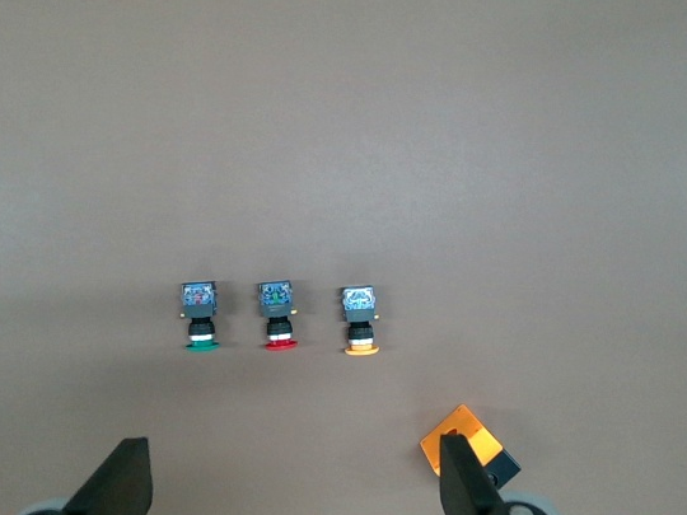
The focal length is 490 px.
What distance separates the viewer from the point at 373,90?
56.9 centimetres

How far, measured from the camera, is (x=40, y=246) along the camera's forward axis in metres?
0.56

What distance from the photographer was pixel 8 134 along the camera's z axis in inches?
21.52

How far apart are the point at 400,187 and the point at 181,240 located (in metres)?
0.26

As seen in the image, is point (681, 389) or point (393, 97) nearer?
point (393, 97)

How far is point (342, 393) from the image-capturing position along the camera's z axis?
0.59m

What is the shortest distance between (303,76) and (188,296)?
281mm

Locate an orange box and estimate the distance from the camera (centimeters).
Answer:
(463, 420), 56.5 centimeters

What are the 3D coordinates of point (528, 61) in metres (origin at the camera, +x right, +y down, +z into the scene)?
(0.214, -0.227, 0.577)

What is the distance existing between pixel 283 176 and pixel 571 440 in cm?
47.6

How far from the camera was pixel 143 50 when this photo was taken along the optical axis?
0.55 m

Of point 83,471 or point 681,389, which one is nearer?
point 83,471

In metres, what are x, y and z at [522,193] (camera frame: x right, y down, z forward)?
(0.210, -0.075, 0.586)

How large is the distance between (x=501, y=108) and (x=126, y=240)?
462 mm

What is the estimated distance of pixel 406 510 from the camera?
1.974ft

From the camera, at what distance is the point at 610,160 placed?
59.0 cm

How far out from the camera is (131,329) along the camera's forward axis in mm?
568
